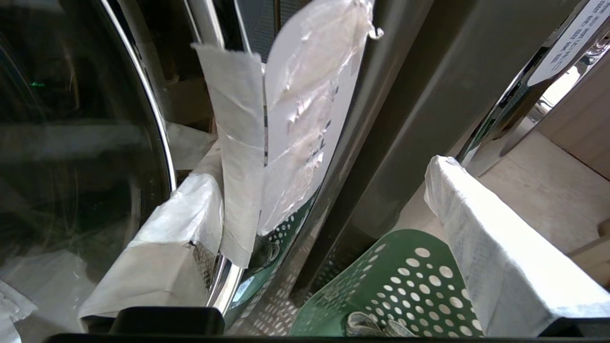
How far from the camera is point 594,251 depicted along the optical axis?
730 mm

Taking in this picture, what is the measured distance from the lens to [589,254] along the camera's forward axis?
0.739 m

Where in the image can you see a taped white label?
(295, 118)

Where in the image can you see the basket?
(410,286)
